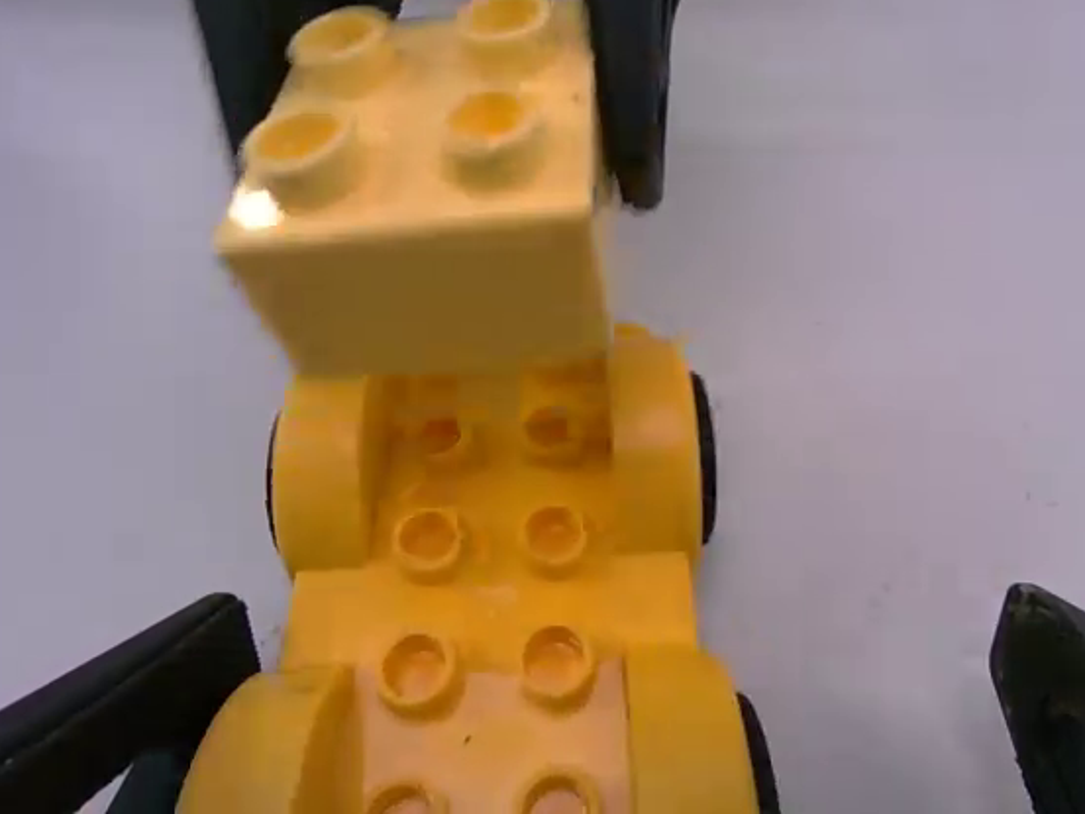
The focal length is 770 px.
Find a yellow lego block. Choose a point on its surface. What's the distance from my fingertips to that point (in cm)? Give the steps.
Where the fingertips would meet: at (622, 634), depth ~ 9.5 cm
Yellow lego block: at (407, 230), depth ~ 6.2 cm
Forward = object depth - fingertip depth = 6.2 - 9.5 = -3.3 cm
Right of the fingertips ~ -1.8 cm
Down from the fingertips ~ -4.5 cm
Distance = sqrt(forward**2 + right**2 + down**2) = sqrt((-3.3)**2 + (-1.8)**2 + (-4.5)**2) = 5.9 cm
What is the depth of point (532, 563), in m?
0.097
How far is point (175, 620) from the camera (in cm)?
8.3
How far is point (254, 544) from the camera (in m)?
0.124
